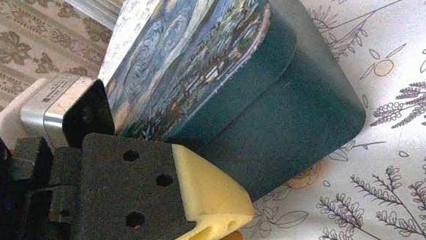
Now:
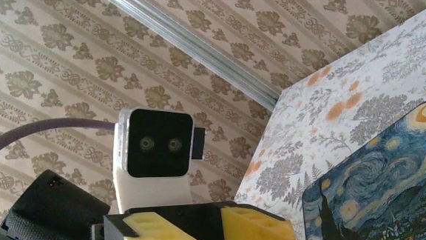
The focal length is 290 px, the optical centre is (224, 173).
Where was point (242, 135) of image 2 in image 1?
[82, 64]
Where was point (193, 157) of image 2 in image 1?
moved
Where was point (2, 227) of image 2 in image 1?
moved
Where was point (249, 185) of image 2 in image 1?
hidden
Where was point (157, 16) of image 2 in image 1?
out of view
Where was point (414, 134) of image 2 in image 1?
out of view
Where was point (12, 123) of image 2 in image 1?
out of view
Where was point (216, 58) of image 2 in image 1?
out of view
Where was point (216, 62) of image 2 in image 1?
out of view
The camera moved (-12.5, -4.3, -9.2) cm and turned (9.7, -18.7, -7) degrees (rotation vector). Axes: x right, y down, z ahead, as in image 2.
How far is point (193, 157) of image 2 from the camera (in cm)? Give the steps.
Same point in image 1: it moved, so can't triangulate
Depth by eye ≈ 19.5 cm
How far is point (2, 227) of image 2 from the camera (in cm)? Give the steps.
Same point in image 1: it moved, so can't triangulate
Depth by eye ≈ 20.1 cm
